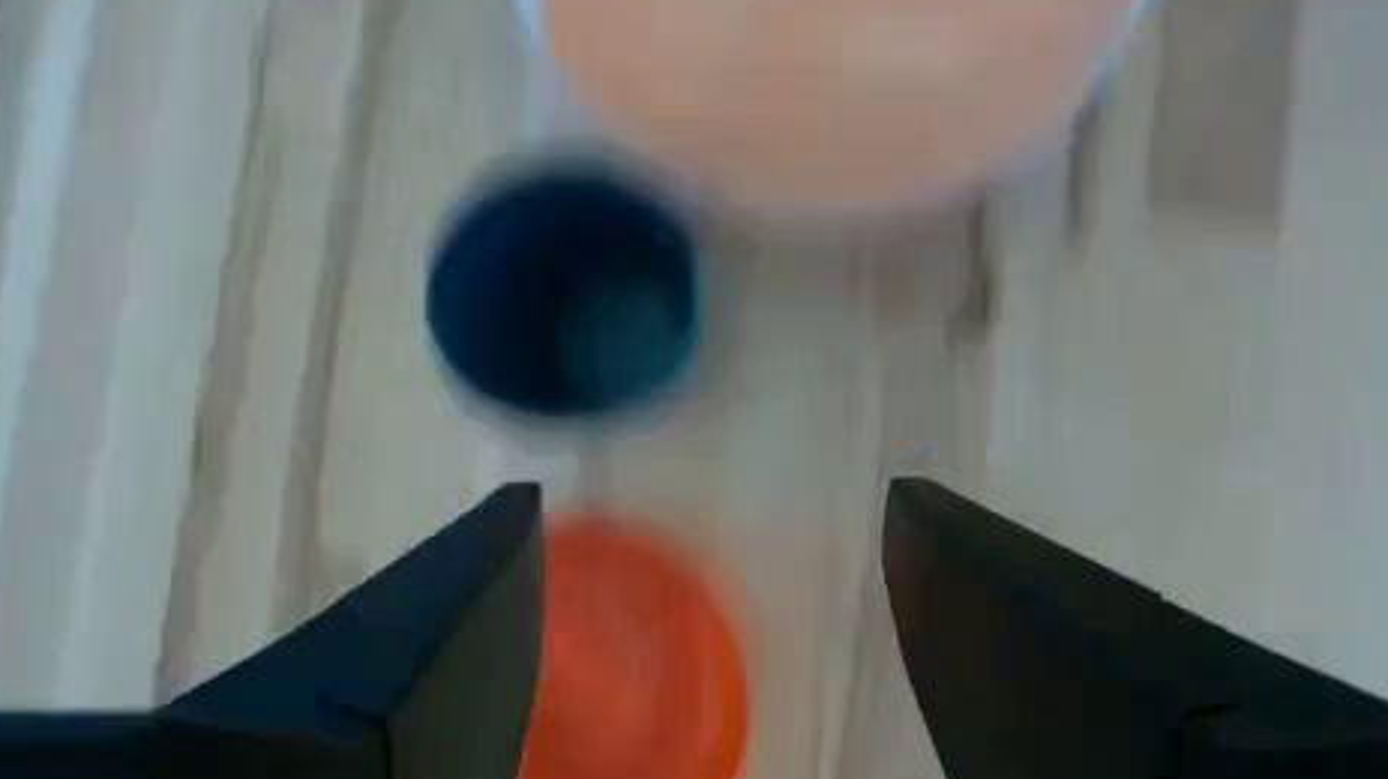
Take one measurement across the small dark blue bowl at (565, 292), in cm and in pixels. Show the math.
Actual span ≈ 7.7 cm
Edges: (563, 154), (563, 417)
Apparent span = 417 − 154 = 263 px
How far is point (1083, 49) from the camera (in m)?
0.263
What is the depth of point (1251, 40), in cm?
33.7
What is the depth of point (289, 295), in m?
0.393
